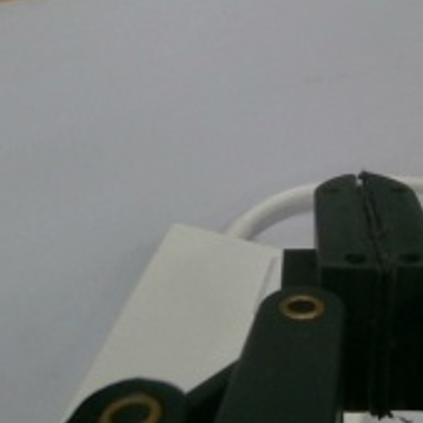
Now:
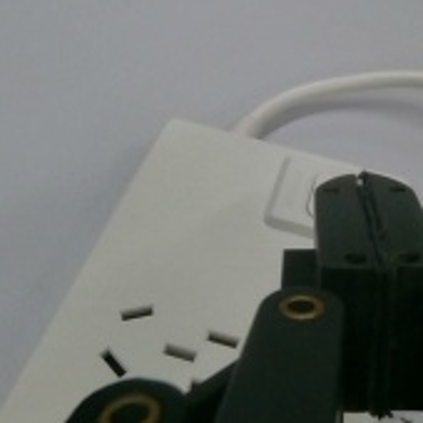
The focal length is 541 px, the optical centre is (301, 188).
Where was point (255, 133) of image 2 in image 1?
[245, 234]
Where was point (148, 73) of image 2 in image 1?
[154, 181]
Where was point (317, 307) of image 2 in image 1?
on the gripper
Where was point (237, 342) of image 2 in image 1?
hidden
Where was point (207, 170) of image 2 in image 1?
[205, 269]
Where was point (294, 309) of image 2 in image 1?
on the gripper
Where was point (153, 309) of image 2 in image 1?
hidden
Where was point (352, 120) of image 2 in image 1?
hidden
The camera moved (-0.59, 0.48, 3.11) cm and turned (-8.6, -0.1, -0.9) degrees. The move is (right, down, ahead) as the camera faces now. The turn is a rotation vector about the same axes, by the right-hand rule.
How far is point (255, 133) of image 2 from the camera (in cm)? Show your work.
Same point in image 1: (245, 234)
Lens distortion: small
Without the rotation = (245, 234) rotated by (8.6, 0.1, 0.9) degrees = (246, 152)
Shift in y = 152 - 133 = 19 px
Pixels from centre = 152 - 188 = -36 px
Depth = (focal length × move down - pixels from centre × move ahead) / shift = (541 × 0.48 - (-36) × 3.11) / 19 = (259.68 - (-111.96)) / 19 = 371.64 / 19 = 19.6 cm
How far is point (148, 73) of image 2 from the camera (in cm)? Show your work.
Same point in image 1: (154, 181)
Lens distortion: small
Without the rotation = (154, 181) rotated by (8.6, 0.1, 0.9) degrees = (154, 97)
Shift in y = 97 - 73 = 24 px
Pixels from centre = 97 - 188 = -91 px
Depth = (focal length × move down - pixels from centre × move ahead) / shift = (541 × 0.48 - (-91) × 3.11) / 24 = (259.68 - (-283.01)) / 24 = 542.69 / 24 = 22.6 cm
